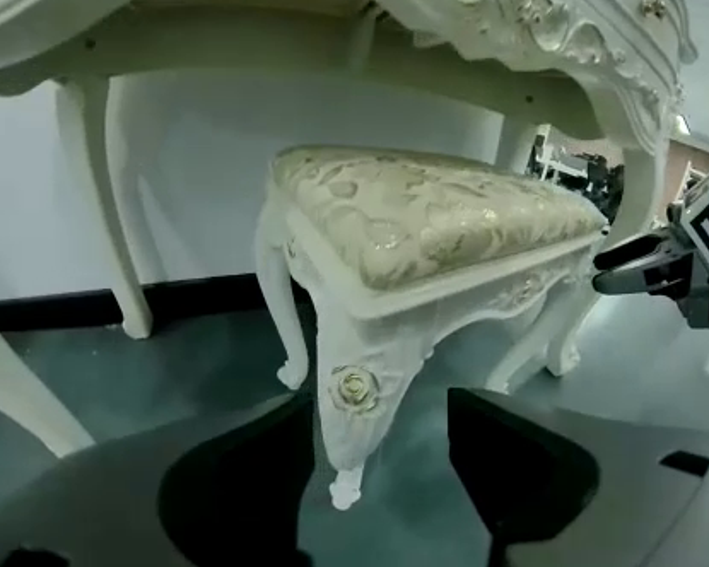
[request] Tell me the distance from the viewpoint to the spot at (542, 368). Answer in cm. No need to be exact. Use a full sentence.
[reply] The depth of the spot at (542, 368) is 53 centimeters.
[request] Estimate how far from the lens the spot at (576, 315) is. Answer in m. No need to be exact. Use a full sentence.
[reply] The distance from the camera to the spot at (576, 315) is 0.44 meters.
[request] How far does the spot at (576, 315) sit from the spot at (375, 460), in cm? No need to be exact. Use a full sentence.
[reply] The vector from the spot at (375, 460) to the spot at (576, 315) has a length of 51 centimeters.
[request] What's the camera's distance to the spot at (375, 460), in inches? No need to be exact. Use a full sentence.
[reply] Along the camera's viewing axis, the spot at (375, 460) is 16 inches out.
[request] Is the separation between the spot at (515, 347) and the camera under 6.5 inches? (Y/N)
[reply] N.
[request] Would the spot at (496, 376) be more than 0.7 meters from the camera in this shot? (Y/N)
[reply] N.
